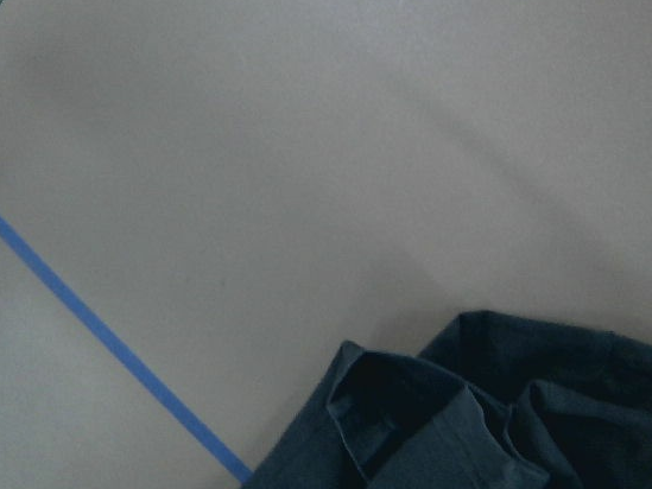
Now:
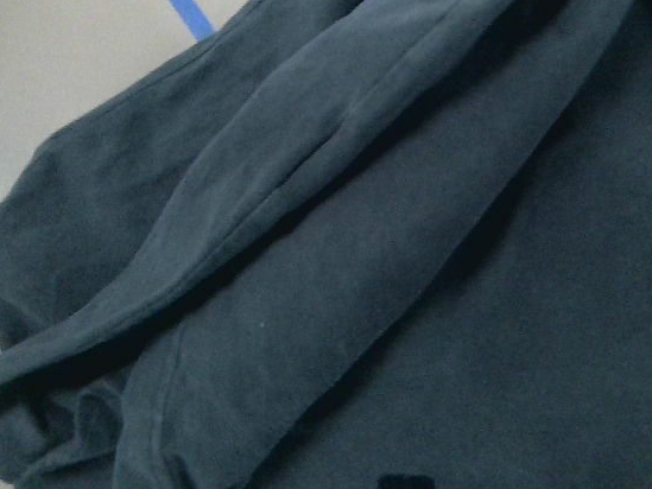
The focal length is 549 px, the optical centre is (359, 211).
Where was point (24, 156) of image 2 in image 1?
out of view
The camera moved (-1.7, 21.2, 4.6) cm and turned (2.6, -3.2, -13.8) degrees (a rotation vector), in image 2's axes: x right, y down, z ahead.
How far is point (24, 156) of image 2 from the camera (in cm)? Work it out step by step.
In image 1: out of view, so can't triangulate
Depth by eye ≈ 27.6 cm
